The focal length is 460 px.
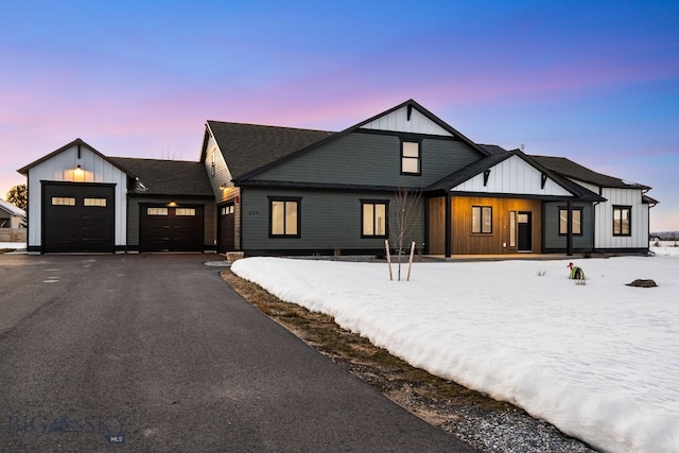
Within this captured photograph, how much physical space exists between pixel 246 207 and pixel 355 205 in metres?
5.27

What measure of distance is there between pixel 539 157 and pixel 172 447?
31.8 metres

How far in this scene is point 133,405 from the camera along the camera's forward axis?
3.90 meters

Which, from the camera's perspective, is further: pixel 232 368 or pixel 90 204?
pixel 90 204

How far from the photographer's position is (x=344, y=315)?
7555 millimetres

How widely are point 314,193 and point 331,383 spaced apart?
1712 cm

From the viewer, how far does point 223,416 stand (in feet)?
12.1

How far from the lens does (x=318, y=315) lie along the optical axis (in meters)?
8.23

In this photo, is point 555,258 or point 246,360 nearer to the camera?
point 246,360

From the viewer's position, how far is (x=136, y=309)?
8.53 m

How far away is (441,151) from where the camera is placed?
23672mm

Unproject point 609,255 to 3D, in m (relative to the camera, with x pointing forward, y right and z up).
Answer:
(26.02, 15.28, -1.62)

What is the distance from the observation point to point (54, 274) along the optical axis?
14227 millimetres

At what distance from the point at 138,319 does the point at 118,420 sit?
4.32m

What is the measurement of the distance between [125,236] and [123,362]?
21619 millimetres

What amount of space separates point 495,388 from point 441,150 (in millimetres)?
20468

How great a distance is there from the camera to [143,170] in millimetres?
27875

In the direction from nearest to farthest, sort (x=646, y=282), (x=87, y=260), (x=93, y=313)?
(x=93, y=313), (x=646, y=282), (x=87, y=260)

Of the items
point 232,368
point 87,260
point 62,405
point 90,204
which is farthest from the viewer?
point 90,204

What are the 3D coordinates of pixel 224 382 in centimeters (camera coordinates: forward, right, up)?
(455, -114, -154)

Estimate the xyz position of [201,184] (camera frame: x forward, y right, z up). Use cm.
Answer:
(2723, -820, 251)

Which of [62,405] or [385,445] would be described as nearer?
[385,445]

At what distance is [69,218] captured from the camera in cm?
2398
